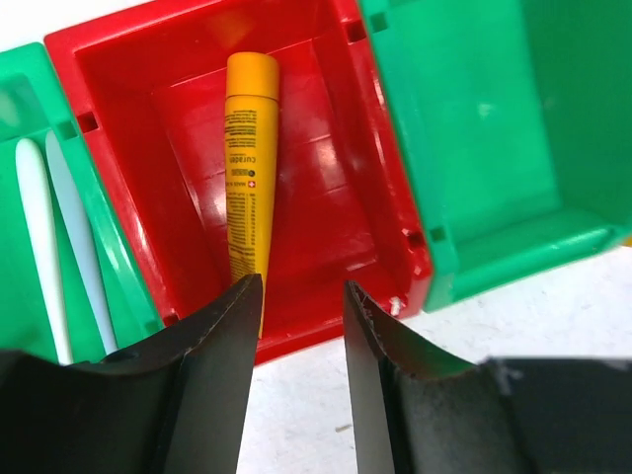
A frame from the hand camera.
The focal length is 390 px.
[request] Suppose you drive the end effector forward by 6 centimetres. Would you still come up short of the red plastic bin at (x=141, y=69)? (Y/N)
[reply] Y
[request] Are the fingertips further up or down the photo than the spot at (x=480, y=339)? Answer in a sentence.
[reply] The fingertips are further up in the photo.
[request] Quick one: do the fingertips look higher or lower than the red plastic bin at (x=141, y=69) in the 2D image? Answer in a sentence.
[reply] In the 2D image, the fingertips appear lower than the red plastic bin at (x=141, y=69).
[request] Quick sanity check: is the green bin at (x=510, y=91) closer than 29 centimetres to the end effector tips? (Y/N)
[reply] Y
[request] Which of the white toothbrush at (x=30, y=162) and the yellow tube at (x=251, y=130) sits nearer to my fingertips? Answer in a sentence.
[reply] My pick is the yellow tube.
